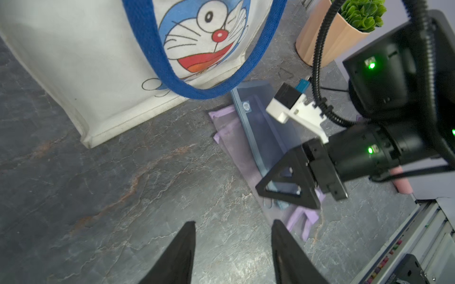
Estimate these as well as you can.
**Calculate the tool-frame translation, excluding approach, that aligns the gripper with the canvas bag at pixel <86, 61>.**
110 mm left; 83 mm up

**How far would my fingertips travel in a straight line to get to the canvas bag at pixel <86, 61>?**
About 156 mm

